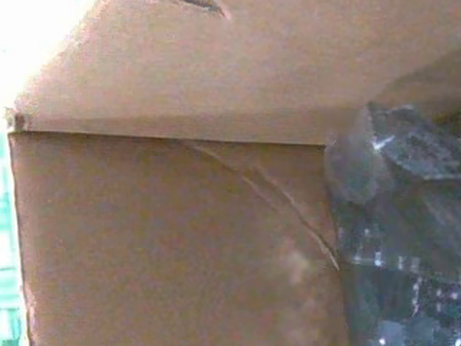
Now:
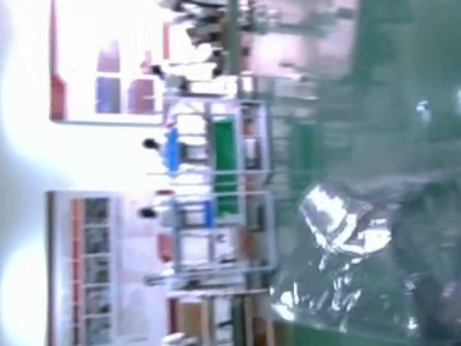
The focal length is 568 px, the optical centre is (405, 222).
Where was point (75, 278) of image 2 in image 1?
out of view
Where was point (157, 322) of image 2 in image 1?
out of view
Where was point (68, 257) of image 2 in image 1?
out of view
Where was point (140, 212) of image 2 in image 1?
out of view
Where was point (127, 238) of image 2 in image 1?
out of view
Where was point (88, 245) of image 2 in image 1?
out of view
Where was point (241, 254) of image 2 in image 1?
out of view
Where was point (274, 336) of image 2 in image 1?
out of view
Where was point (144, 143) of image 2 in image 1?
out of view
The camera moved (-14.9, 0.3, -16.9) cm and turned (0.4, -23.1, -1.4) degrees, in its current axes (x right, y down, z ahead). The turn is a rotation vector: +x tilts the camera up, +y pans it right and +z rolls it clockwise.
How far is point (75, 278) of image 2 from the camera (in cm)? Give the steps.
Same point in image 1: out of view, so can't triangulate
Depth by eye: about 606.4 cm
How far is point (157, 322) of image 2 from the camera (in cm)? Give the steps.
Same point in image 1: out of view, so can't triangulate
Depth by eye: about 631.7 cm
